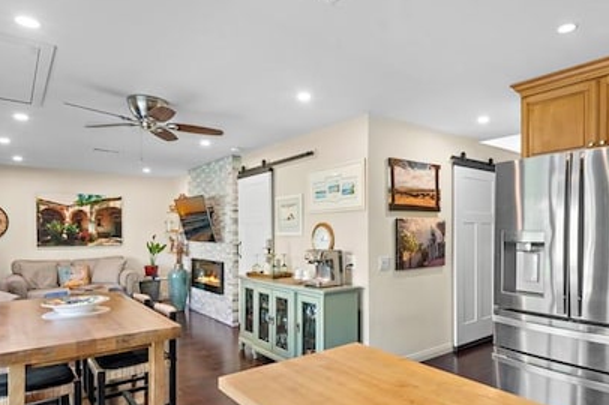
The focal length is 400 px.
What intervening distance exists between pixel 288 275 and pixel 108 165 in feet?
13.9

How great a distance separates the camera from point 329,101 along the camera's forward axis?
3.54 metres

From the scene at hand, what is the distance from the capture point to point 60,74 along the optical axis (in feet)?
10.5

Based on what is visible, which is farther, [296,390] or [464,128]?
[464,128]

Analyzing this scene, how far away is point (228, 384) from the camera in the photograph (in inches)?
57.4

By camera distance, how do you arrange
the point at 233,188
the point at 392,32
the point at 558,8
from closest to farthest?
the point at 558,8
the point at 392,32
the point at 233,188

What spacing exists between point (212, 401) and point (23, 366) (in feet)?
4.74

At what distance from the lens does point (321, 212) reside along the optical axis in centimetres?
438

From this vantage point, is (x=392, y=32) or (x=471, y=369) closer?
(x=392, y=32)

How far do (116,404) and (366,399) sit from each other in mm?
2870

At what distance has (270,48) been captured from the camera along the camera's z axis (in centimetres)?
263

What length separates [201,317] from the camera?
6.86 metres

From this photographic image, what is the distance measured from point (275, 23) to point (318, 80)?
2.72 ft

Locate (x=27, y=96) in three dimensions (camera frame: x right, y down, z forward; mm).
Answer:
(-2191, -827, 3655)

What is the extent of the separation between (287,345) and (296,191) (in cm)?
181

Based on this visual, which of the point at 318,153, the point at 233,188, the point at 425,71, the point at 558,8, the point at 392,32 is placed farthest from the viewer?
the point at 233,188

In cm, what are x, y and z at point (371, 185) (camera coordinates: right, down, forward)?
(67, -16, 382)

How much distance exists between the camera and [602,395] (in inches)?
72.1

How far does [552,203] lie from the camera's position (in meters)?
2.17

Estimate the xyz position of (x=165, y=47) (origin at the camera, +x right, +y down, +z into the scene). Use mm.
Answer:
(-823, -941, 2691)

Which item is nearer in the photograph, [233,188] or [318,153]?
[318,153]

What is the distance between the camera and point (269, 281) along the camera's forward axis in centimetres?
433

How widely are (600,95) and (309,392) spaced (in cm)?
255
